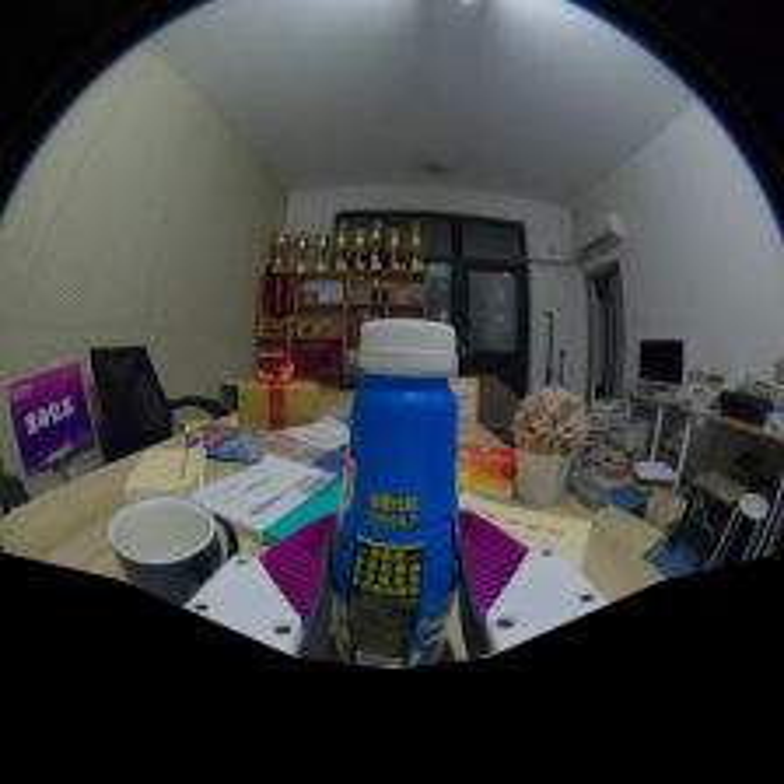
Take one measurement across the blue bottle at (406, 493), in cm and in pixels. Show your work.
Physical size ≈ 3.6 cm
Opposite edges: (347, 491), (455, 495)
Size in the image = sqrt((455 - 347)^2 + (495 - 491)^2) = 108 px
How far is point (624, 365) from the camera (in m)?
2.562
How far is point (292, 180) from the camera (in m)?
2.869
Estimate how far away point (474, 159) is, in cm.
249.5
